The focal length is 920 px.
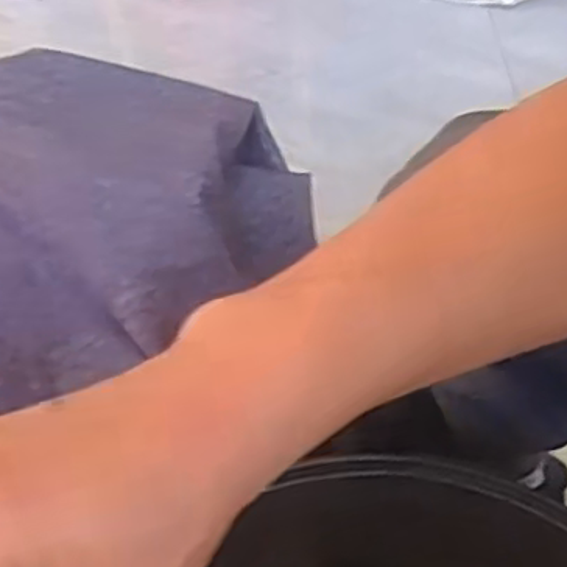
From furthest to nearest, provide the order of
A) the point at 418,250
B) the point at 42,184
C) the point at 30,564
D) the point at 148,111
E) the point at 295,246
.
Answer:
1. the point at 295,246
2. the point at 148,111
3. the point at 42,184
4. the point at 418,250
5. the point at 30,564

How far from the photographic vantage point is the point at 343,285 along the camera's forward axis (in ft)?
0.920

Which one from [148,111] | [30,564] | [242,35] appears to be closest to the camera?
[30,564]

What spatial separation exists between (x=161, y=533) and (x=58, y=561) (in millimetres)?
26

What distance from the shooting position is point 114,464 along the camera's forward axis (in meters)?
0.241

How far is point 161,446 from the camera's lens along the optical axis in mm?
248

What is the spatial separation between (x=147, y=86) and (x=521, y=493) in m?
0.356

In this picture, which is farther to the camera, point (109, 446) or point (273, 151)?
point (273, 151)

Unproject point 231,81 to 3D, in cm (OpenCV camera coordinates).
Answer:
(-6.6, -25.7, 115.3)

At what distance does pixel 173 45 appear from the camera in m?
1.196

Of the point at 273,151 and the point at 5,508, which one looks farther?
the point at 273,151

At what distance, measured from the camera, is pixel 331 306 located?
0.276m

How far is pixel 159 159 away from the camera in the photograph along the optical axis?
1.796ft

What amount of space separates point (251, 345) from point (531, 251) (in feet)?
0.334

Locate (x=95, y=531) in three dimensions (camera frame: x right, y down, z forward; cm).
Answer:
(-4.6, 6.1, 23.3)

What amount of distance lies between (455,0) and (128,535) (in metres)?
1.140

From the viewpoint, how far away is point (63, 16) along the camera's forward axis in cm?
124.7

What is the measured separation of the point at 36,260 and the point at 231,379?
255 mm

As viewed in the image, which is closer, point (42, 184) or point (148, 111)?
point (42, 184)

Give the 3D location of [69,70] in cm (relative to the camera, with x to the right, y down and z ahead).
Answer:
(-13.7, -13.7, 58.7)

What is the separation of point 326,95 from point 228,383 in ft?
3.099

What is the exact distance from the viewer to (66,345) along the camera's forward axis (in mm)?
500

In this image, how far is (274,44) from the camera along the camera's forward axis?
46.48 inches
